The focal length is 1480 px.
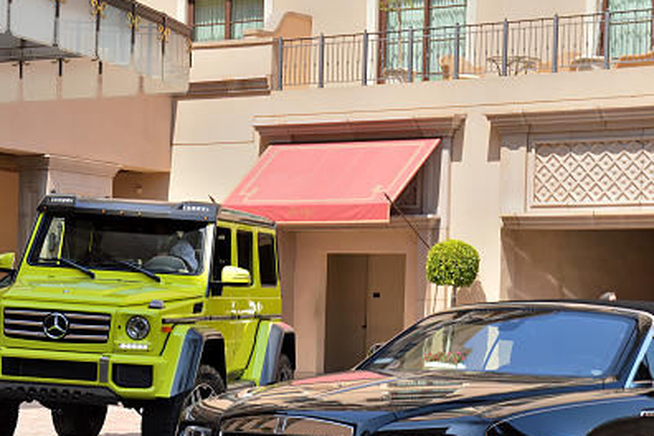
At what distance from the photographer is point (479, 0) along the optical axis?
90.4 ft

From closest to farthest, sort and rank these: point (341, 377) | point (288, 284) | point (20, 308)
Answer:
point (341, 377) → point (20, 308) → point (288, 284)

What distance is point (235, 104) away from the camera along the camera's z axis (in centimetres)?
2917

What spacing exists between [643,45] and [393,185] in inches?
195

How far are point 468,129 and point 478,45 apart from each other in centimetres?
184

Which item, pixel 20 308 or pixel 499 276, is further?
pixel 499 276

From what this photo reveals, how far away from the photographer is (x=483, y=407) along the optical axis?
6.84 meters

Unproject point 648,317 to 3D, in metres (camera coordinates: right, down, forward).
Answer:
(1.74, 0.54, 7.98)

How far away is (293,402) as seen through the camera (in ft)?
23.5

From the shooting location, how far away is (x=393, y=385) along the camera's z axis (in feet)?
24.7

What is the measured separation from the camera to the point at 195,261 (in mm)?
13240

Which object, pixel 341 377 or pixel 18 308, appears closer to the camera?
pixel 341 377

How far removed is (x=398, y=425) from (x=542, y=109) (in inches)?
754

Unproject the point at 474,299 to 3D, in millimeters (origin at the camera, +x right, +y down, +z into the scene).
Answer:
(2655, 1467, 26529)

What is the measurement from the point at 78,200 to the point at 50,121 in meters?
14.0

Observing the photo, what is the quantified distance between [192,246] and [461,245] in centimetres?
1281

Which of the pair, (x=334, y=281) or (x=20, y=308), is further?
(x=334, y=281)

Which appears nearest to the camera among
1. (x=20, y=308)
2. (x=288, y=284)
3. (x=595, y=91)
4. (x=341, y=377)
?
(x=341, y=377)

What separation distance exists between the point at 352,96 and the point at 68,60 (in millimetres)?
6173

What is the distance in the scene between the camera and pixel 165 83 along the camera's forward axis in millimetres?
24903

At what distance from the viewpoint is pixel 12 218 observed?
31.7 metres

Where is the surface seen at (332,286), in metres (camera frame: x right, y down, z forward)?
(0.12, 1.40, 30.31)

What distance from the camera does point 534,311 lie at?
8217 millimetres
